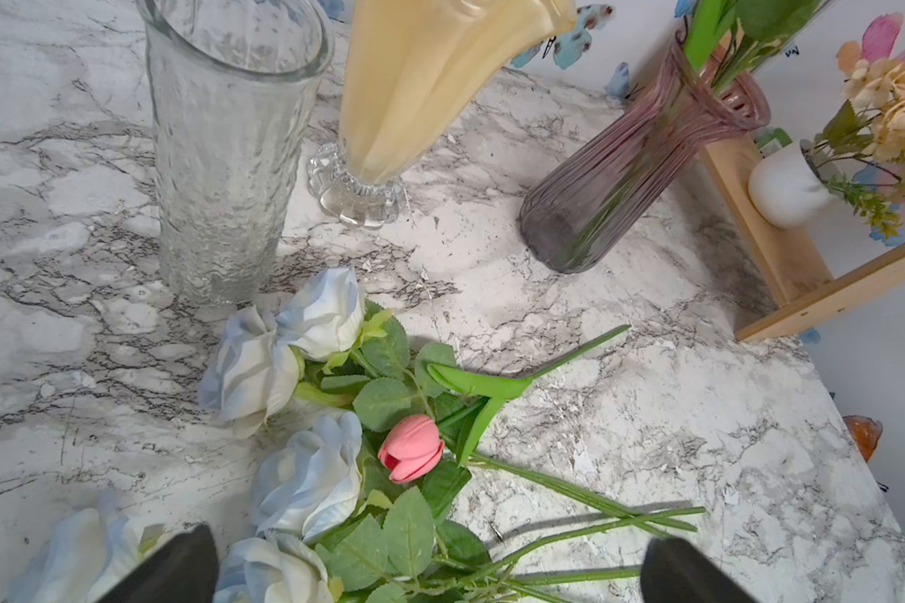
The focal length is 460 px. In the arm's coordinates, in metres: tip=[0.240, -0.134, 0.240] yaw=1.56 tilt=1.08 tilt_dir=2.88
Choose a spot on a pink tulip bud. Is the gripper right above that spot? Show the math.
Pink tulip bud: at (414, 446)
Spot straight below the gripper: (288, 583)
Gap right in the image ≈ 0.067 m
Gap up in the image ≈ 0.068 m
Image right, in the arm's axes = (cos(yaw), sin(yaw)) = (cos(1.56), sin(1.56)) = (0.011, 1.000)
Image up, in the arm's axes = (-sin(yaw), cos(yaw)) = (-1.000, 0.011)
Move = gap right × image right + gap up × image up = 0.067 × (0.011, 1.000) + 0.068 × (-1.000, 0.011) = (-0.067, 0.068) m
New position = tip + move = (0.240, -0.134) + (-0.067, 0.068) = (0.173, -0.066) m
Length of the move = √((-0.067)² + 0.068²) = 0.095 m
Lined up (within 0.02 m)? 0.095 ≥ 0.02, so no
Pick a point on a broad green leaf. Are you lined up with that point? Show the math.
Broad green leaf: at (409, 523)
Spot straight below the gripper: (288, 583)
Gap right in the image ≈ 0.069 m
Gap up in the image ≈ 0.029 m
Image right, in the arm's axes = (cos(yaw), sin(yaw)) = (cos(1.56), sin(1.56)) = (0.011, 1.000)
Image up, in the arm's axes = (-sin(yaw), cos(yaw)) = (-1.000, 0.011)
Move = gap right × image right + gap up × image up = 0.069 × (0.011, 1.000) + 0.029 × (-1.000, 0.011) = (-0.028, 0.069) m
New position = tip + move = (0.240, -0.134) + (-0.028, 0.069) = (0.212, -0.065) m
Length of the move = √((-0.028)² + 0.069²) = 0.074 m
Lined up (within 0.02 m)? 0.074 ≥ 0.02, so no
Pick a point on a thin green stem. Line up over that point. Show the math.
Thin green stem: at (524, 589)
Spot straight below the gripper: (288, 583)
Gap right in the image ≈ 0.176 m
Gap up in the image ≈ 0.000 m
Image right, in the arm's axes = (cos(yaw), sin(yaw)) = (cos(1.56), sin(1.56)) = (0.011, 1.000)
Image up, in the arm's axes = (-sin(yaw), cos(yaw)) = (-1.000, 0.011)
Move = gap right × image right + gap up × image up = 0.176 × (0.011, 1.000) + 0.000 × (-1.000, 0.011) = (0.002, 0.176) m
New position = tip + move = (0.240, -0.134) + (0.002, 0.176) = (0.242, 0.042) m
Length of the move = √(0.002² + 0.176²) = 0.176 m
Lined up before moving (within 0.02 m)? 0.176 ≥ 0.02, so no
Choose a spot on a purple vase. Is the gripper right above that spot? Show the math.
Purple vase: at (583, 206)
Spot straight below the gripper: (288, 583)
Gap right in the image ≈ 0.214 m
Gap up in the image ≈ 0.274 m
Image right, in the arm's axes = (cos(yaw), sin(yaw)) = (cos(1.56), sin(1.56)) = (0.011, 1.000)
Image up, in the arm's axes = (-sin(yaw), cos(yaw)) = (-1.000, 0.011)
Move = gap right × image right + gap up × image up = 0.214 × (0.011, 1.000) + 0.274 × (-1.000, 0.011) = (-0.272, 0.217) m
New position = tip + move = (0.240, -0.134) + (-0.272, 0.217) = (-0.032, 0.083) m
Length of the move = √((-0.272)² + 0.217²) = 0.348 m
Lined up (within 0.02 m)? 0.348 ≥ 0.02, so no
